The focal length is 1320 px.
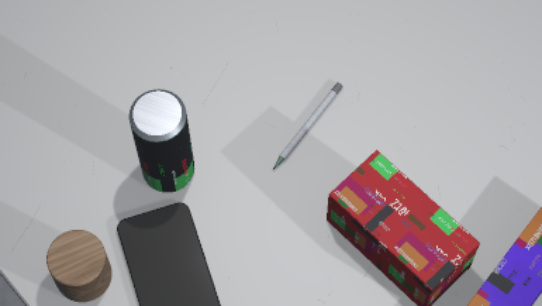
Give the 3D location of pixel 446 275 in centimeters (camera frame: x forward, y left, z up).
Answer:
(121.1, -16.0, -11.2)

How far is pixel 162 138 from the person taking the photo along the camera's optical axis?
120.0 centimetres

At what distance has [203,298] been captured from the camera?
1268 millimetres

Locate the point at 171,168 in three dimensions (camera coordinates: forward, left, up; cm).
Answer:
(126.2, 9.6, -1.5)

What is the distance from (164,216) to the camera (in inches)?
51.24

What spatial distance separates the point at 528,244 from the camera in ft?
4.118

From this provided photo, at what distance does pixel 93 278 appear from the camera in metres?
1.229

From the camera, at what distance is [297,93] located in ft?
4.472

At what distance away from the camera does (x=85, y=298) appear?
126.3 centimetres

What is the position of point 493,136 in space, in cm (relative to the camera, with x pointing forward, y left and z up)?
(134.3, -22.4, 1.7)

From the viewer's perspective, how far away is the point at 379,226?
4.034 feet

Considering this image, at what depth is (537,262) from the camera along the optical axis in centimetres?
124.8
